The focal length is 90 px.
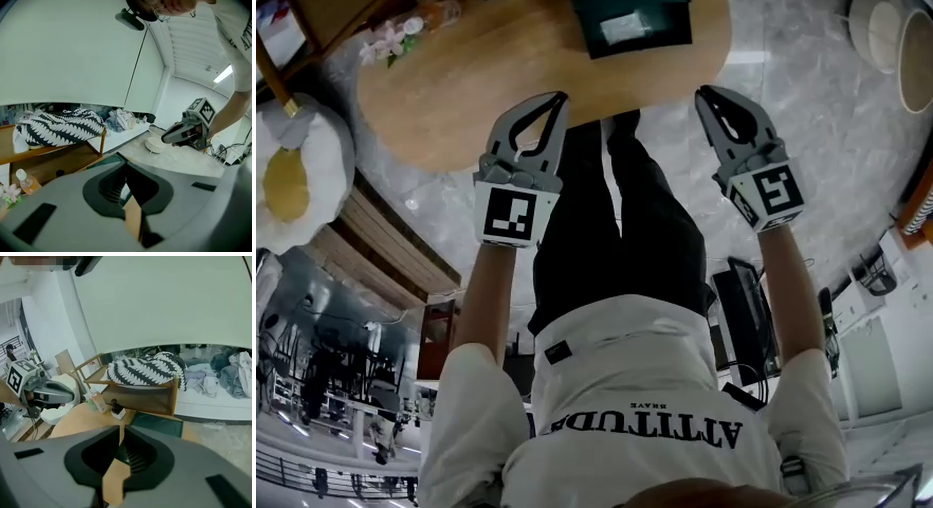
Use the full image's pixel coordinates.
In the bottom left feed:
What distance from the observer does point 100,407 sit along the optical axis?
569 millimetres

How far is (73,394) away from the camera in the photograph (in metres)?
0.216

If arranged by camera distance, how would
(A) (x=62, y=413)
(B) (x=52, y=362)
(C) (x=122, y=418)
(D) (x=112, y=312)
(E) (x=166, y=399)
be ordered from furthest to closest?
(B) (x=52, y=362) > (A) (x=62, y=413) > (D) (x=112, y=312) > (E) (x=166, y=399) > (C) (x=122, y=418)

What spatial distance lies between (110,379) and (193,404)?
769mm

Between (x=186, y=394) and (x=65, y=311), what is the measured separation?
5.110 ft

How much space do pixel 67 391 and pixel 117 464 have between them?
379 mm

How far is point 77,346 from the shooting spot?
95.2 cm

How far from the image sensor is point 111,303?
0.691 meters

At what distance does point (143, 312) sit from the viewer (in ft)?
2.088

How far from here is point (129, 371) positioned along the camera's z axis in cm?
41.5

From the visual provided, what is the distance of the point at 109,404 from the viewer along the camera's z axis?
2.340 ft

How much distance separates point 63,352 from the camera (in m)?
1.187

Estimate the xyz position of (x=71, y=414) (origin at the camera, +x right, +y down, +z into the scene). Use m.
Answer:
(-0.496, 0.294, 0.677)

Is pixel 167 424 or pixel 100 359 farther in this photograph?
pixel 100 359

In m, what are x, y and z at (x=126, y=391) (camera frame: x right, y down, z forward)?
(0.008, 0.096, 0.827)

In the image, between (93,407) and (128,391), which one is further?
(128,391)

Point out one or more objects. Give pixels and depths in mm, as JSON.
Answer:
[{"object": "container", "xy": [160, 423], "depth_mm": 377}]

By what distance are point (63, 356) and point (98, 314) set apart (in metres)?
0.921
